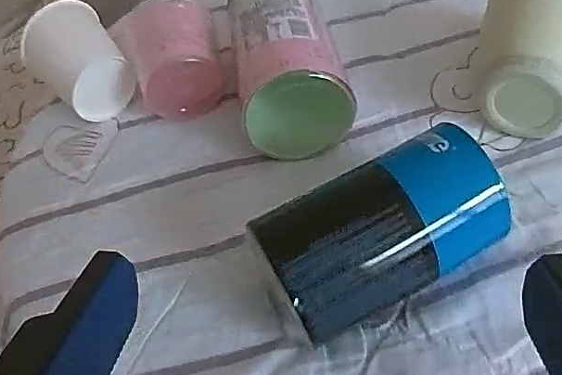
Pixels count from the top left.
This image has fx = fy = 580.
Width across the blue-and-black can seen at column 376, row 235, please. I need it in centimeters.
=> 6.0
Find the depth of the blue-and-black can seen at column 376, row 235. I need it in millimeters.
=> 231
